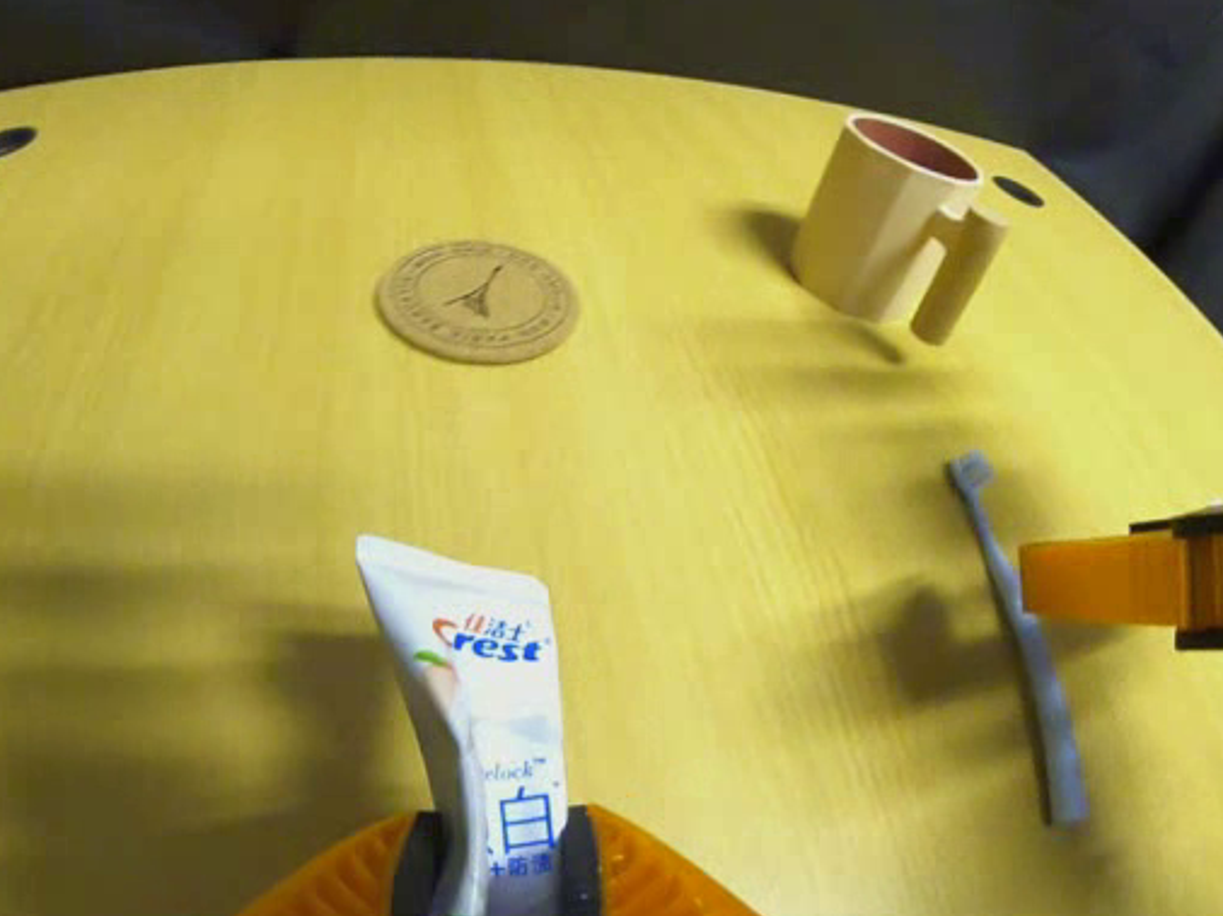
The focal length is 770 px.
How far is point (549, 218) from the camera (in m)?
0.40
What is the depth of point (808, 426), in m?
0.32
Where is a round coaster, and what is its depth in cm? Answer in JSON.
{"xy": [477, 300], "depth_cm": 33.6}
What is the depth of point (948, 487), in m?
0.30
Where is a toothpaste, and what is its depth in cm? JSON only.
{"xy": [489, 735], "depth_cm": 12.6}
